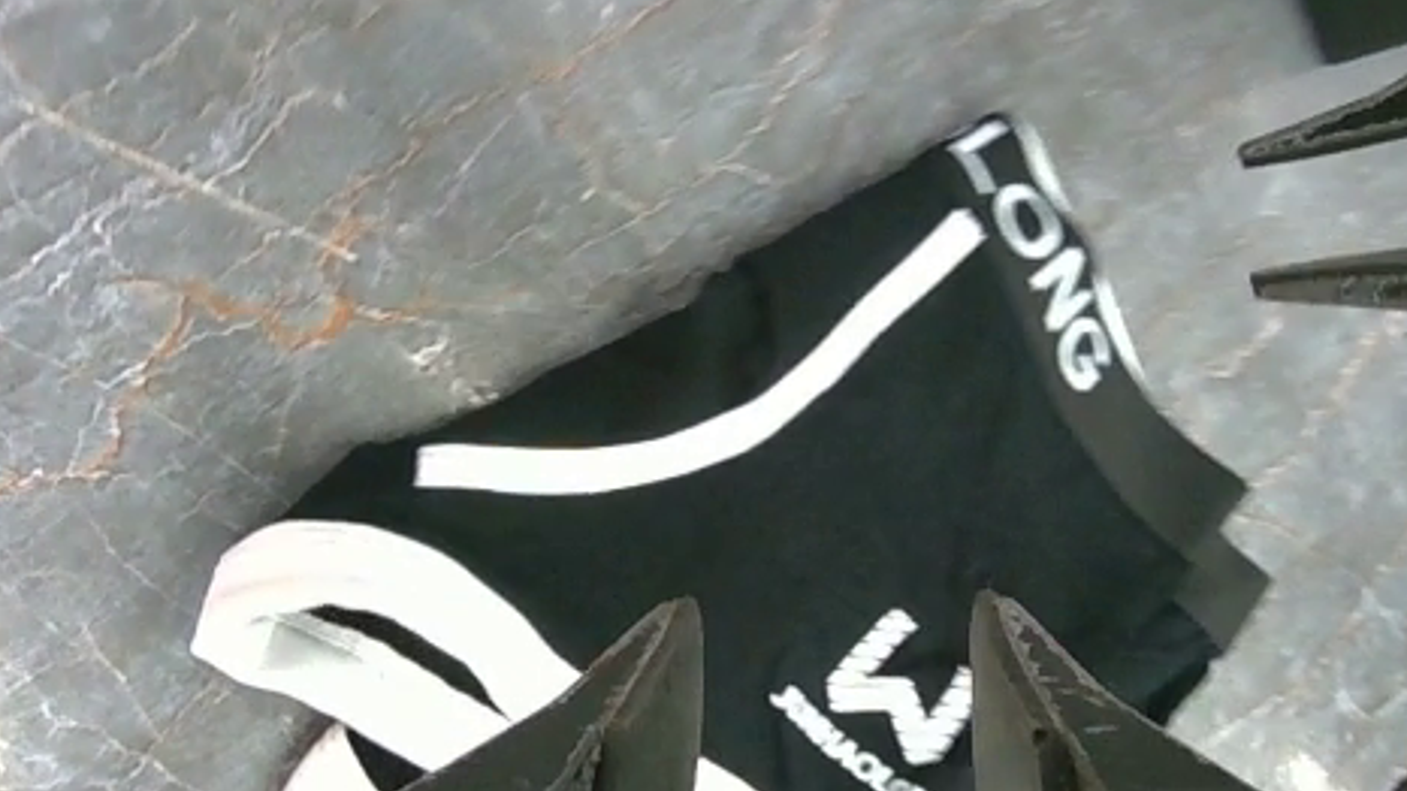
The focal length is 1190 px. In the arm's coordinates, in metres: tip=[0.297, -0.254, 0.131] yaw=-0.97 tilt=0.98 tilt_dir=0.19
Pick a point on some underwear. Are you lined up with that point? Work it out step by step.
Underwear: pixel (895, 418)
Spot straight below the gripper: (558, 562)
Gap right in the picture ≈ 0.083 m
Gap up in the picture ≈ 0.031 m
Picture right, in the arm's axes = (cos(yaw), sin(yaw)) = (cos(-0.97), sin(-0.97)) = (0.565, -0.825)
Picture up, in the arm's axes = (-sin(yaw), cos(yaw)) = (0.825, 0.565)
Move = gap right × picture right + gap up × picture up = 0.083 × (0.565, -0.825) + 0.031 × (0.825, 0.565) = (0.072, -0.051) m
New position = tip + move = (0.297, -0.254) + (0.072, -0.051) = (0.369, -0.305) m
Length of the move = √(0.072² + (-0.051)²) = 0.088 m
Lined up (within 0.02 m)? 0.088 ≥ 0.02, so no
